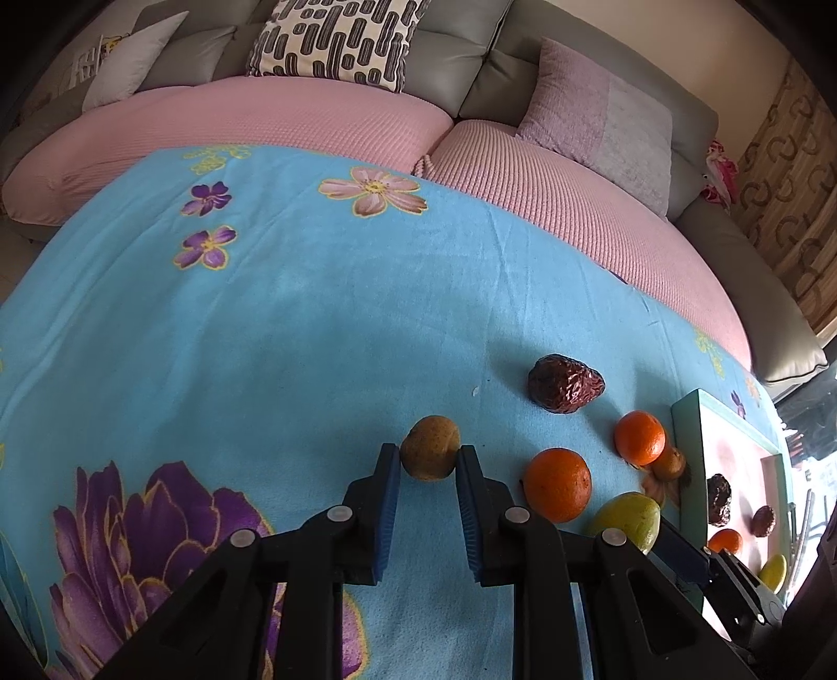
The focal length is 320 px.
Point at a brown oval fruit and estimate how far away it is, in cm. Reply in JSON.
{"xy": [431, 444], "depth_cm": 11.8}
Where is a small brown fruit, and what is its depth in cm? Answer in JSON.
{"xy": [669, 466], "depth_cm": 16.2}
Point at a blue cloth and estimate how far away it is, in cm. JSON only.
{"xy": [271, 369], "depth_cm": 13.7}
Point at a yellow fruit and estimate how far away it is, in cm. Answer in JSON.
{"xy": [634, 513], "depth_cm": 11.9}
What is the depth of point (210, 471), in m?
0.105
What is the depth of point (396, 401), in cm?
14.9
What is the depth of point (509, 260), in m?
0.231
